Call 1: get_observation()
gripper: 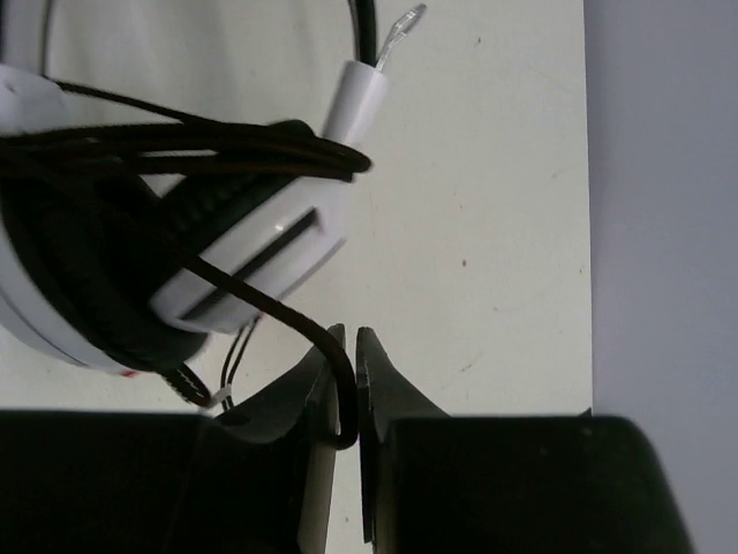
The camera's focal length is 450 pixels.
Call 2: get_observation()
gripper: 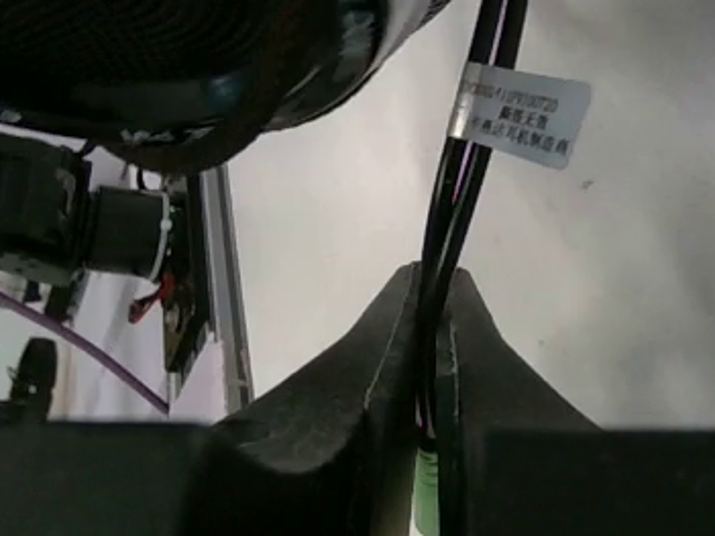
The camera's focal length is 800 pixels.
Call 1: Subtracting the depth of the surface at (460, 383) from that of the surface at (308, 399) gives -15.4 inches.
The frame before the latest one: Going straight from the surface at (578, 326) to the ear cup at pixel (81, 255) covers 22.3 inches.
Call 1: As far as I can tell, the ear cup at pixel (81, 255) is 6.4 inches from the camera.
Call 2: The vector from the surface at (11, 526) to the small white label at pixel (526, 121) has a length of 3.6 inches.
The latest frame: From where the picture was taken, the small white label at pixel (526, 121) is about 4.4 inches away.
